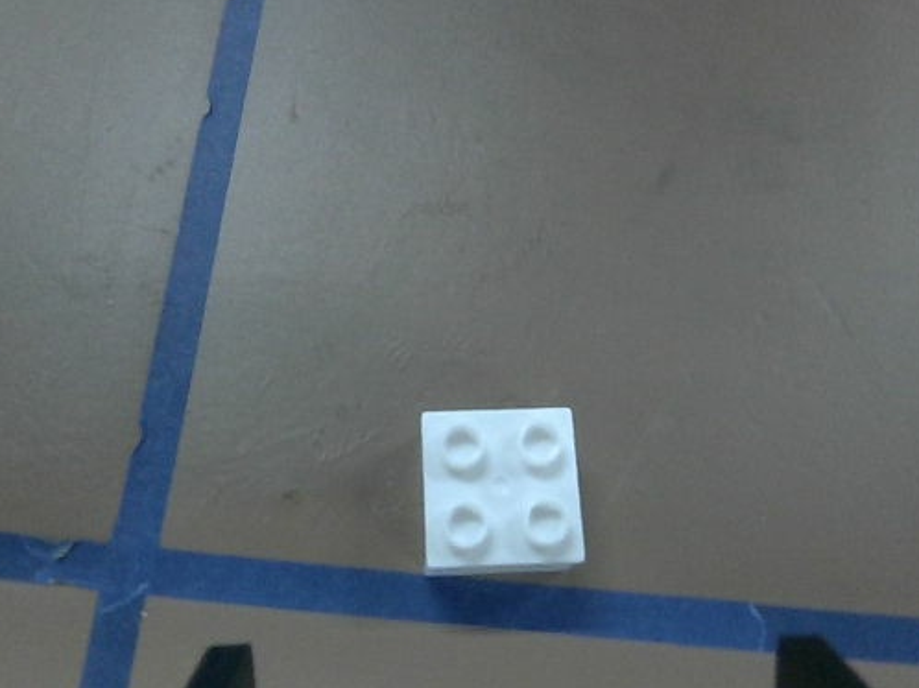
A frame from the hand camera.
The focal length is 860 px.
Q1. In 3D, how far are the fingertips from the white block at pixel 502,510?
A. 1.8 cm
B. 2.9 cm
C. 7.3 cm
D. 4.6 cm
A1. B.

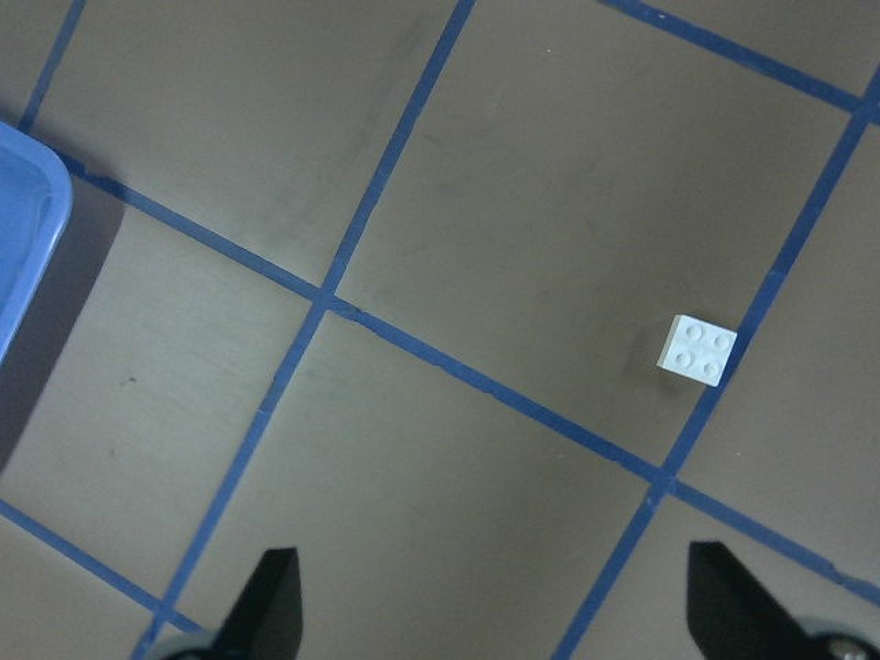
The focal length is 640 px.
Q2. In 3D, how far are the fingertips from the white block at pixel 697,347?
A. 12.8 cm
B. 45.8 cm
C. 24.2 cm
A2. C.

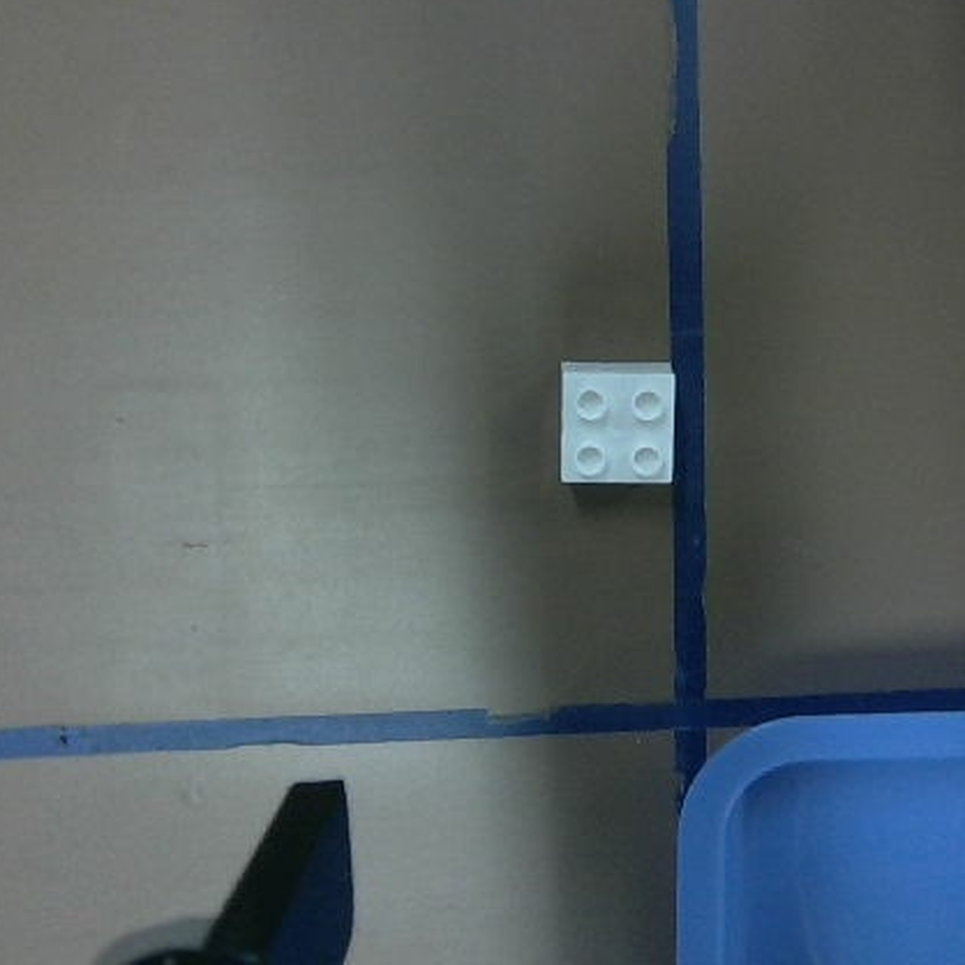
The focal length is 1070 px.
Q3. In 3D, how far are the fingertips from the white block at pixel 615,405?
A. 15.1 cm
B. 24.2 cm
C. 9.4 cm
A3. A.

